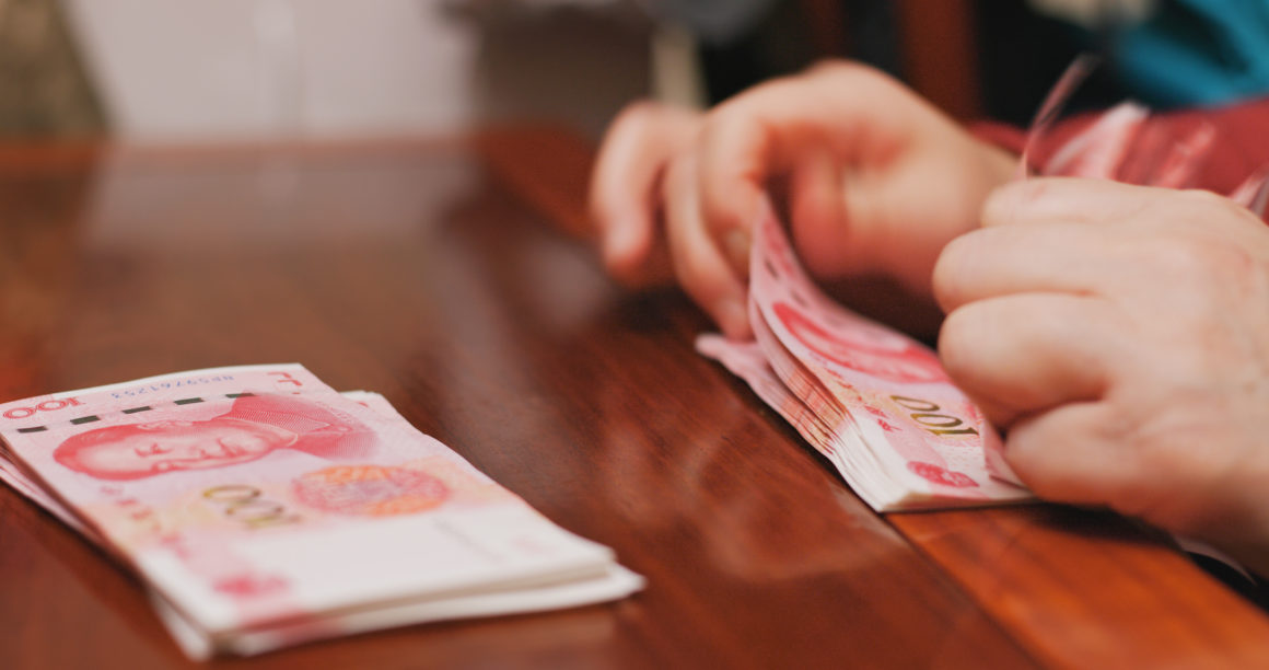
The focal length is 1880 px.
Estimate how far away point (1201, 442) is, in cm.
35.1
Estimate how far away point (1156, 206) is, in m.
0.374
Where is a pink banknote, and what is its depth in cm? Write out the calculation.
Pixel: (874, 388)
Opposite edges: (753, 265), (1004, 501)
Size in pixels = √((1004 − 753)² + (501 − 265)²) = 345 px
Actual size ≈ 7.8 cm
Depth = focal length × actual size / size in pixels = 1880 × 7.8 / 345 = 42.5 cm
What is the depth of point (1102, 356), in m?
0.354
